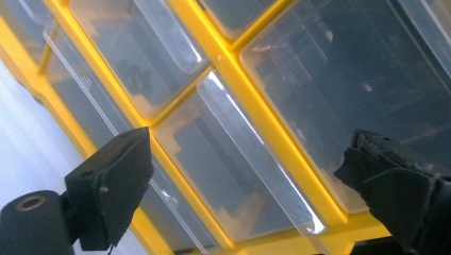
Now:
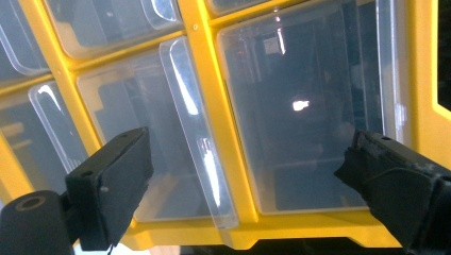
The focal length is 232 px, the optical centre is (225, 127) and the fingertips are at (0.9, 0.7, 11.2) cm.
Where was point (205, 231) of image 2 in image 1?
[296, 241]
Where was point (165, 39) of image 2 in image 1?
[201, 78]
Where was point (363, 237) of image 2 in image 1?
out of view
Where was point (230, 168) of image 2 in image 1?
[297, 174]
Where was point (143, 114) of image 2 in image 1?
[216, 144]
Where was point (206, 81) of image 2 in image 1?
[244, 99]
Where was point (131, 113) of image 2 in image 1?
[207, 146]
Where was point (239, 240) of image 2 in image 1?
[334, 246]
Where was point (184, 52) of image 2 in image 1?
[216, 82]
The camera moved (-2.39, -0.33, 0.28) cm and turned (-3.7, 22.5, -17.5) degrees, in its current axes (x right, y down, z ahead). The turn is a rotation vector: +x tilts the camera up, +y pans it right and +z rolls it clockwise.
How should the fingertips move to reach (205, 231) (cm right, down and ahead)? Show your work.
Same point in image 1: (296, 241)
Lens distortion: small
Without the rotation = (296, 241) rotated by (3.7, -22.5, 17.5) degrees = (170, 223)
Disparity in x = 170 - 205 = -35 px
Pixels from centre = 170 - 225 = -55 px
Depth = (focal length * move right - pixels from centre * move ahead) / disparity = (232 * (-2.39) - (-55) * 0.28) / (-35) = (-554.48 - (-15.4)) / (-35) = -539.08 / (-35) = 15.4 cm
Right of the camera = (x - centre x) * depth / focal length = (205 - 225) * 15.4 / 232 = -1.3 cm
Down from the camera = (y - centre y) * depth / focal length = (231 - 127) * 15.4 / 232 = 6.9 cm
From the fingertips = (right, down, depth) - fingertips = (-1.3, 6.9, 15.4) - (0.9, 0.7, 11.2) = (-2.2, 6.2, 4.2) cm
Between the fingers? no
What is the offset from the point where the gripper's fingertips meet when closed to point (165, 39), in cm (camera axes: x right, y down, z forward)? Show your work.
Same point in image 1: (201, 78)
Lens distortion: small
Without the rotation = (201, 78) rotated by (3.7, -22.5, 17.5) degrees = (122, 35)
Disparity in x = 122 - 165 = -43 px
Pixels from centre = 122 - 225 = -103 px
Depth = (focal length * move right - pixels from centre * move ahead) / disparity = (232 * (-2.39) - (-103) * 0.28) / (-43) = (-554.48 - (-28.84)) / (-43) = -525.64 / (-43) = 12.2 cm
Right of the camera = (x - centre x) * depth / focal length = (165 - 225) * 12.2 / 232 = -3.2 cm
Down from the camera = (y - centre y) * depth / focal length = (39 - 127) * 12.2 / 232 = -4.6 cm
From the fingertips = (right, down, depth) - fingertips = (-3.2, -4.6, 12.2) - (0.9, 0.7, 11.2) = (-4.1, -5.3, 1.0) cm
Between the fingers? no
